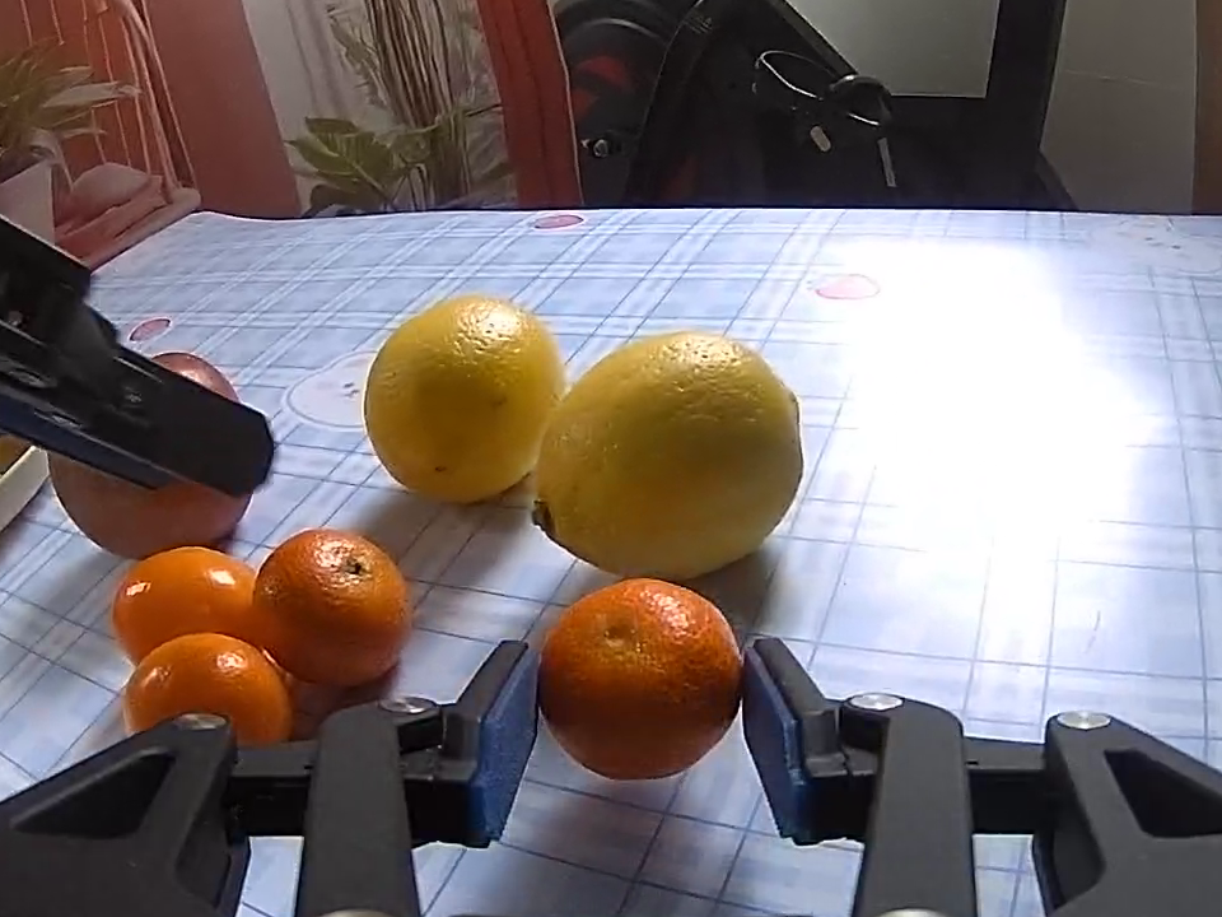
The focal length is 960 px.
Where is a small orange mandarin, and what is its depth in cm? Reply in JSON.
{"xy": [640, 675], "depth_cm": 13.1}
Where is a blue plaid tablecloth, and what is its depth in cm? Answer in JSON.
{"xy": [1150, 479], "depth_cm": 22.8}
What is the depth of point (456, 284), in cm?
42.4
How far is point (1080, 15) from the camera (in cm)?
101.0
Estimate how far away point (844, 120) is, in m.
0.799
